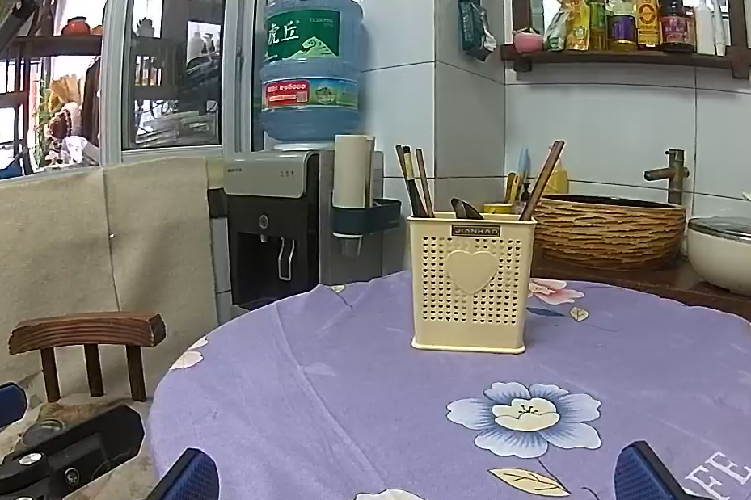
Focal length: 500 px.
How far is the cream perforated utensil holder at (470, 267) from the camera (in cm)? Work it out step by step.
Actual span ≈ 13.3 cm
Edges: (412, 280), (529, 284)
Span in the image = sqrt((529 - 412)^2 + (284 - 280)^2) = 117 px
Distance from the camera = focal length * actual span / span in the image = 500 * 13.3 / 117 = 56.8 cm
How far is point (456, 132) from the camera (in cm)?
126.0
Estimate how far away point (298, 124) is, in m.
1.143
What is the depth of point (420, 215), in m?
0.587
